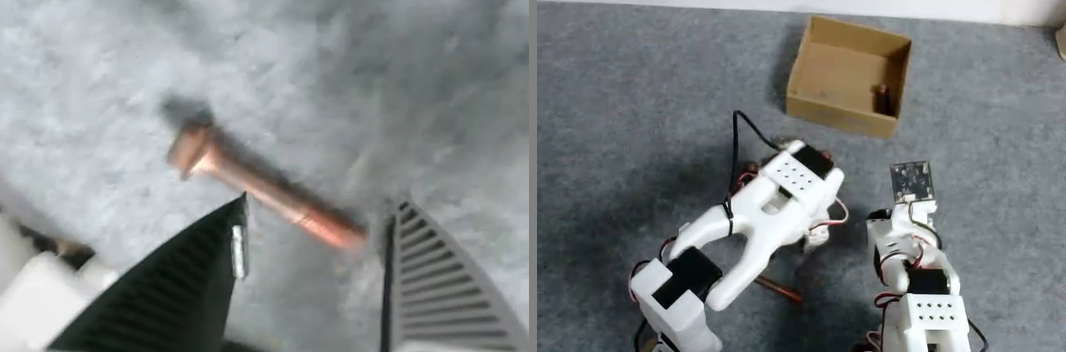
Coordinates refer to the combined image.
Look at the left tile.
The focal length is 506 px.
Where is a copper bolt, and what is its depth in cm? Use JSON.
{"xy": [262, 190], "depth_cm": 16.1}
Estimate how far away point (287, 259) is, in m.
0.182
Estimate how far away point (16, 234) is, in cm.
21.2
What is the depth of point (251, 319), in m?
0.210
